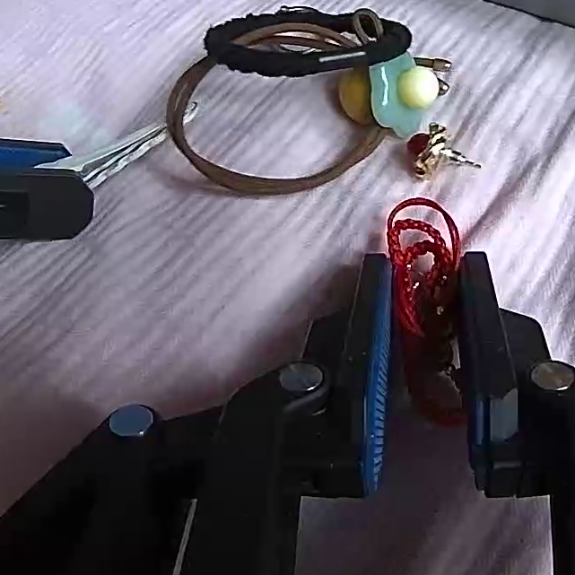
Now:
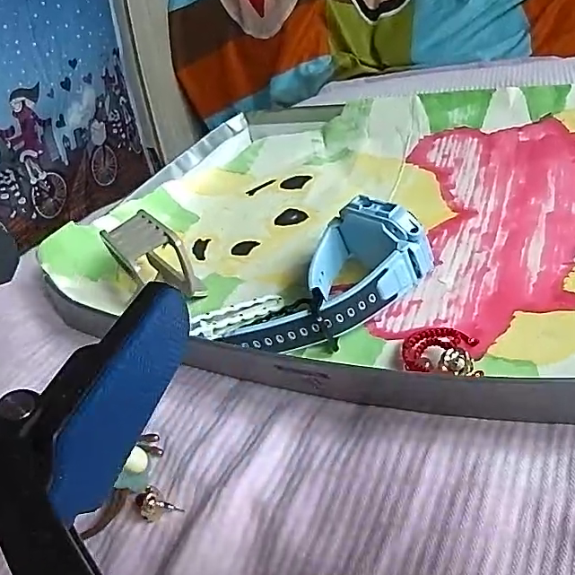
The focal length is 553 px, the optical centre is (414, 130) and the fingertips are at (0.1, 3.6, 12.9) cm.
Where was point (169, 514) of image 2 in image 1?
[456, 169]
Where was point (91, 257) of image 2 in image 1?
out of view
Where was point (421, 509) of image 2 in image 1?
out of view
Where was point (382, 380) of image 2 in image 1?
out of view
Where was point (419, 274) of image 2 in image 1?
out of view
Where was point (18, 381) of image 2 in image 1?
out of view
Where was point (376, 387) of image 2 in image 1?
out of view
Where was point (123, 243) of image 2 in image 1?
out of view
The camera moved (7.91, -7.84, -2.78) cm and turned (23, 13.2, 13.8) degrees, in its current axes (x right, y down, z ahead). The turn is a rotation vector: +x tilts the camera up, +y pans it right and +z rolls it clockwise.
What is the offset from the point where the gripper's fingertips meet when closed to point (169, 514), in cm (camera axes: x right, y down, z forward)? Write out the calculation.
In image 1: (456, 169)
Lens distortion: too large to triangulate
Depth ≈ 15.3 cm
Right of the camera ≈ -9.1 cm
Down from the camera ≈ 14.3 cm
Offset = (right, down, depth) − fingertips = (-9.1, 14.3, 15.3) − (0.1, 3.6, 12.9) = (-9.2, 10.7, 2.4) cm
Between the fingers? no
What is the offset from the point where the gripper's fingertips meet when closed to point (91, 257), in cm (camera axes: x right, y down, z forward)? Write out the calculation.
In image 1: out of view, so can't triangulate
Depth ≈ 28.9 cm
Right of the camera ≈ -19.7 cm
Down from the camera ≈ 7.8 cm
Offset = (right, down, depth) − fingertips = (-19.7, 7.8, 28.9) − (0.1, 3.6, 12.9) = (-19.8, 4.2, 16.0) cm
Between the fingers? no
